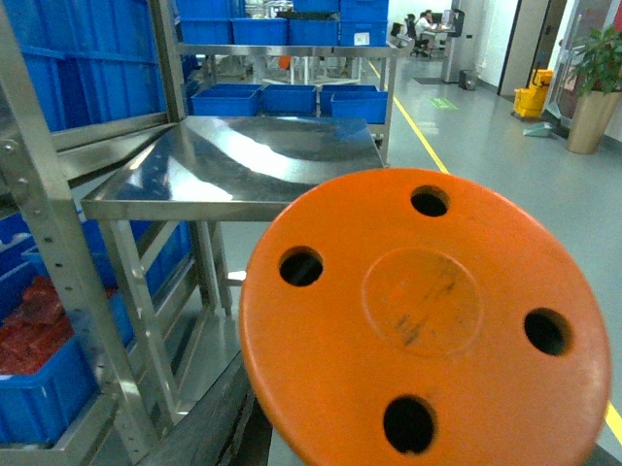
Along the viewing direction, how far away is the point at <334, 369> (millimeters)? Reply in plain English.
The estimated depth of the point at <334, 369> from the camera is 71 mm.
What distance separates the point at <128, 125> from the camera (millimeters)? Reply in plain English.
Along the camera's viewing axis, the point at <128, 125> is 938 mm out.
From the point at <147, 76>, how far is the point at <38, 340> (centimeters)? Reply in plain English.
Straight-line distance, the point at <147, 76> to the point at <38, 340>: 74.0 cm.
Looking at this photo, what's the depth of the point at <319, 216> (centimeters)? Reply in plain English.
The camera is separated from the point at <319, 216> by 8.6 cm.
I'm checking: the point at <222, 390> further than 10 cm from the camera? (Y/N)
N
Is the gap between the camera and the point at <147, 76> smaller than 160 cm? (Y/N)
Y
